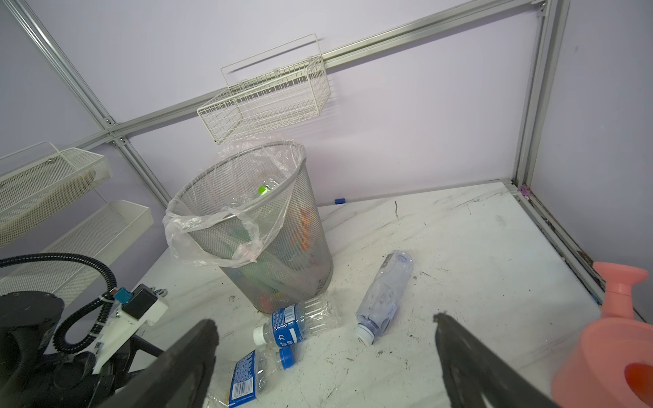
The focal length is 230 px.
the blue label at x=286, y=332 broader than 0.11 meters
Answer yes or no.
No.
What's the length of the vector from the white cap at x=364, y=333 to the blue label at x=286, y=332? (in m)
0.138
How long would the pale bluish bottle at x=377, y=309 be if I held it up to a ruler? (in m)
0.182
